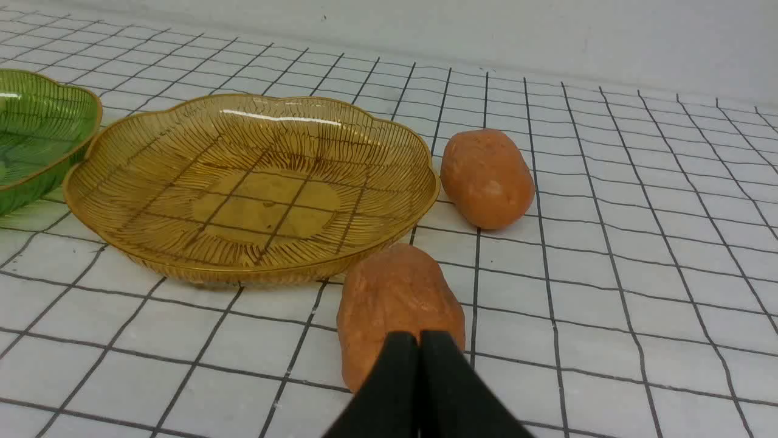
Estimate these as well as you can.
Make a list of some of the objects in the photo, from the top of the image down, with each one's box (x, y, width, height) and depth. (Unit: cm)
- green plastic bowl: [0, 69, 102, 146]; 46.8 cm
- yellow plastic plate: [64, 94, 375, 189]; 42.9 cm
- brown potato: [441, 129, 94, 100]; 38.3 cm
- brown potato: [337, 244, 128, 149]; 25.9 cm

